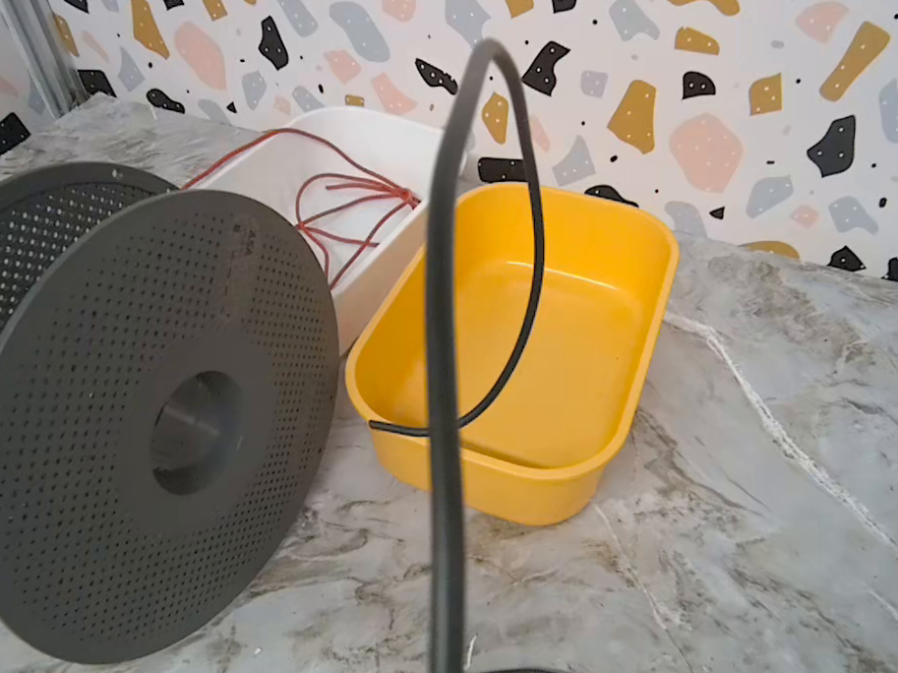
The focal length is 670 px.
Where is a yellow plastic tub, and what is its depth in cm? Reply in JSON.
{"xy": [544, 440], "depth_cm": 42.3}
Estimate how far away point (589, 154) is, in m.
0.579
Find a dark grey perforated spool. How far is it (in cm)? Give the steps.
Position in the image: (150, 407)
Edges: (70, 659), (225, 193)
Apparent span = sqrt((225 - 70)^2 + (659 - 193)^2) = 491 px
Physical span: about 19.0 cm
Distance from the camera = focal length * physical span / apparent span = 670 * 19.0 / 491 = 25.9 cm
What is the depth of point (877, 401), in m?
0.445
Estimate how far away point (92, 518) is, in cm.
26.0
